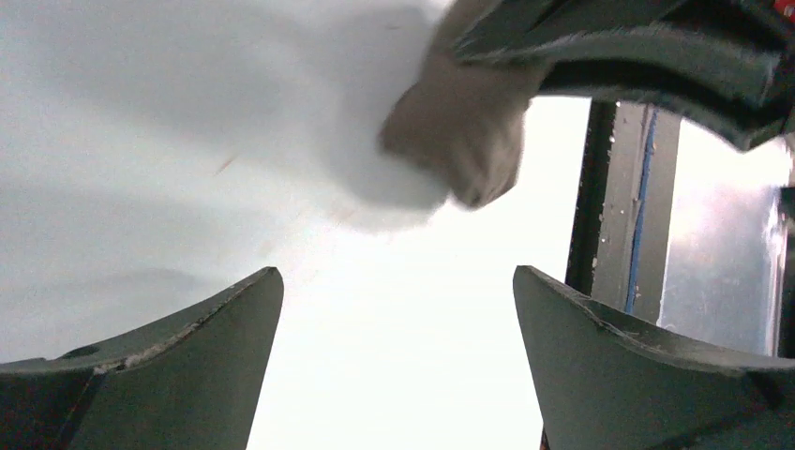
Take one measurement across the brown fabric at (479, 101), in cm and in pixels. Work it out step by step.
True size ~ 5.6 cm
Opposite edges: (422, 69), (522, 125)
Size in the image = sqrt((522 - 422)**2 + (125 - 69)**2) = 115 px
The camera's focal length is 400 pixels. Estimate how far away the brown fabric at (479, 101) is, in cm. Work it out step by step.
Distance = focal length * true size / size in the image = 400 * 5.6 / 115 = 19.5 cm
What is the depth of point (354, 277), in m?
0.195
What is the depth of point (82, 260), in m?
0.134
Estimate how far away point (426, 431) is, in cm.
22.2
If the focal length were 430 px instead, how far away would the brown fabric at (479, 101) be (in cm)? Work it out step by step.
Distance = focal length * true size / size in the image = 430 * 5.6 / 115 = 20.9 cm
